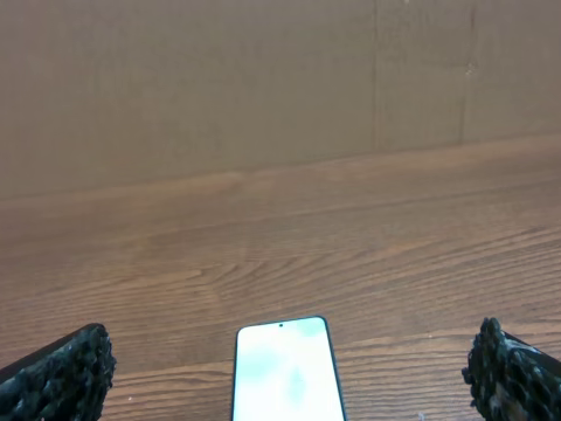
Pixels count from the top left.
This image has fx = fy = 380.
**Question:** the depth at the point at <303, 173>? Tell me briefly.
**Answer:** About 58.7 cm.

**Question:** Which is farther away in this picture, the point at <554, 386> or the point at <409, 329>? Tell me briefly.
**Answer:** The point at <409, 329> is farther.

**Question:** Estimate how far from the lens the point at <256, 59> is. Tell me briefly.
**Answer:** Maybe 55.1 cm.

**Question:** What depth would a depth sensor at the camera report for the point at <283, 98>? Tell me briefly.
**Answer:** I'd say 57.9 cm.

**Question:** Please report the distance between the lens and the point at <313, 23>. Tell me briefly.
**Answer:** It's about 53.1 cm away.

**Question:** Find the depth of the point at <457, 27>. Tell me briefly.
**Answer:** It's roughly 53.8 cm from the lens.

